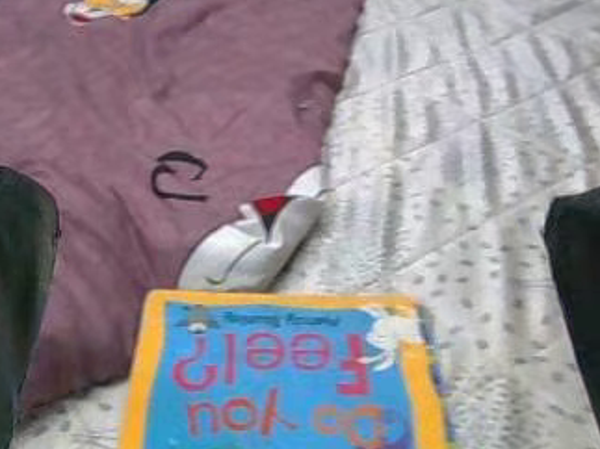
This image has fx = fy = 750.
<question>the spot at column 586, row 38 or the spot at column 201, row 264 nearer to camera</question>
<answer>the spot at column 201, row 264</answer>
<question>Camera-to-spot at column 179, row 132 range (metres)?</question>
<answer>approximately 0.586m</answer>
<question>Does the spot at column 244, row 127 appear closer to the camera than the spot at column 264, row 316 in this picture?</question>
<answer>no</answer>
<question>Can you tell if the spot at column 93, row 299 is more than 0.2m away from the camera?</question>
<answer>yes</answer>
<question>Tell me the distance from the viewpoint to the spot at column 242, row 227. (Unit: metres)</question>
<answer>approximately 0.473m</answer>
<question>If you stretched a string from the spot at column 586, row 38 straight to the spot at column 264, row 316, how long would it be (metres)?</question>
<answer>approximately 0.493m</answer>
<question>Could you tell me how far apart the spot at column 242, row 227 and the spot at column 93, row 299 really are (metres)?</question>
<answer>approximately 0.103m</answer>
